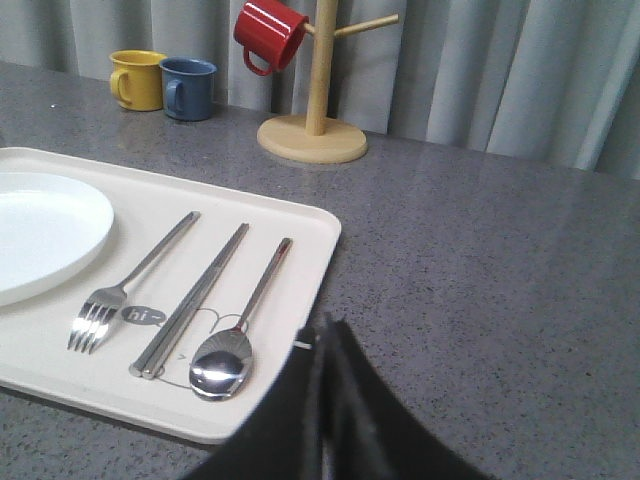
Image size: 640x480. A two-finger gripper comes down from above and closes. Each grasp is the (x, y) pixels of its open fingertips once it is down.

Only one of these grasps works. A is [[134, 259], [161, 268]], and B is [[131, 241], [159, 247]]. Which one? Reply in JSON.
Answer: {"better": "A", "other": "finger_hits_object"}

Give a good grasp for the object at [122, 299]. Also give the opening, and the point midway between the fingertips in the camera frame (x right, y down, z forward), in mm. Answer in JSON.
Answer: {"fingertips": [[120, 270], [158, 276]], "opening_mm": 30, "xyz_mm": [-138, 35, 385]}

